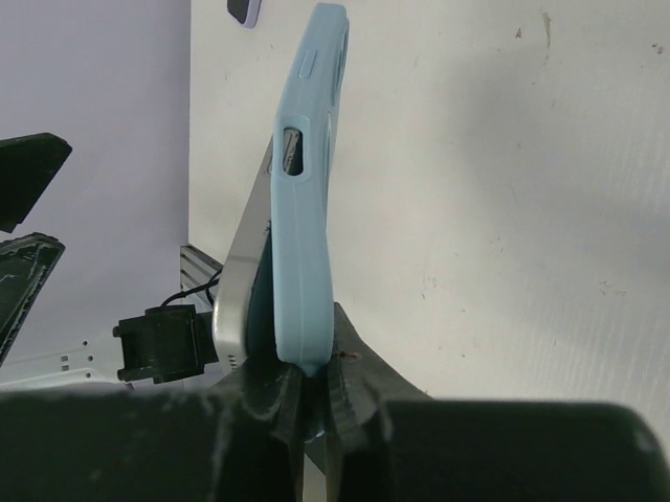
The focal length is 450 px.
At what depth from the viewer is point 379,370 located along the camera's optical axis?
0.288ft

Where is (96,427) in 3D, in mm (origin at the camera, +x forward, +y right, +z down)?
(31, -17, 13)

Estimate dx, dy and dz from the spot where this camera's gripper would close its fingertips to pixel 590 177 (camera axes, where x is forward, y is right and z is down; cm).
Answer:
(6.9, 12.8, -5.4)

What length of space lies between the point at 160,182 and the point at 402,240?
0.559 m

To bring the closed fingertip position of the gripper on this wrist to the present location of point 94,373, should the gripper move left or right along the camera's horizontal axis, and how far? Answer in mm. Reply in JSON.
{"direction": "left", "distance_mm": 248}

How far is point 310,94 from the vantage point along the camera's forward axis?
0.120 meters

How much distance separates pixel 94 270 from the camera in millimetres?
733

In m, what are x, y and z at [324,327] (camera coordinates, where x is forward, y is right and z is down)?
(0.088, -0.002, 0.015)

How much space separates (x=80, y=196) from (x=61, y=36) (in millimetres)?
231

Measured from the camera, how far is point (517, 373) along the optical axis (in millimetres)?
254

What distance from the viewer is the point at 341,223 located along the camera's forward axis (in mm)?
389

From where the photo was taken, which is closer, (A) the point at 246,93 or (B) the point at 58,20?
(A) the point at 246,93

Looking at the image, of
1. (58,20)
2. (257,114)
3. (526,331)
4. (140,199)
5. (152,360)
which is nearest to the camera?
(526,331)

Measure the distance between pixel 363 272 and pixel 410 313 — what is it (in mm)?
60

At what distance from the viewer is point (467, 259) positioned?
0.281 metres

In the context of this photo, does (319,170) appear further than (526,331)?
No

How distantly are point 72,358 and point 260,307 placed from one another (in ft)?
1.544

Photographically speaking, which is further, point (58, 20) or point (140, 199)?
point (140, 199)

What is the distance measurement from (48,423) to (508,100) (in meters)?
0.267

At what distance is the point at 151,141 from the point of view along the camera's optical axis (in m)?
0.731

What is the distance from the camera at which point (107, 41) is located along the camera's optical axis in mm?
666

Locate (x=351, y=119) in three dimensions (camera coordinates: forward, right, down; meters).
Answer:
(0.370, 0.013, -0.107)

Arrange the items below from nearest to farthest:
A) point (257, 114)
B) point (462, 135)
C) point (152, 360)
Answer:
1. point (462, 135)
2. point (152, 360)
3. point (257, 114)

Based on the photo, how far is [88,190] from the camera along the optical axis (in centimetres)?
69.8

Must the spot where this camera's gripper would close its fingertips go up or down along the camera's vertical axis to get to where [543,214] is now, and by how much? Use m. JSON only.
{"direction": "up", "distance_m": 0.038}

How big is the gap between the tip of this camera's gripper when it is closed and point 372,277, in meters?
0.211

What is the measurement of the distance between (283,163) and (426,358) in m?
0.239
